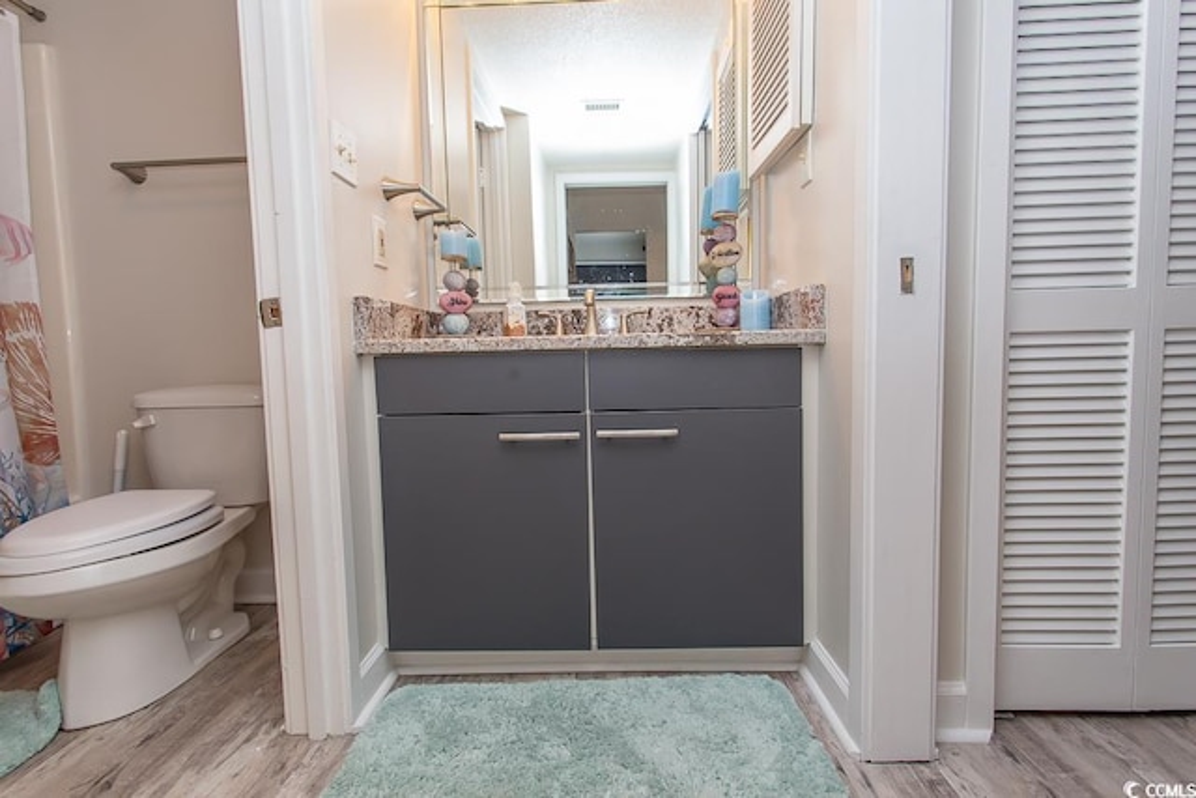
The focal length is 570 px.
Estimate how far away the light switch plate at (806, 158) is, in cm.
136.6
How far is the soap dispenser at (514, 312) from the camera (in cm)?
169.2
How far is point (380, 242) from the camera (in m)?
1.449
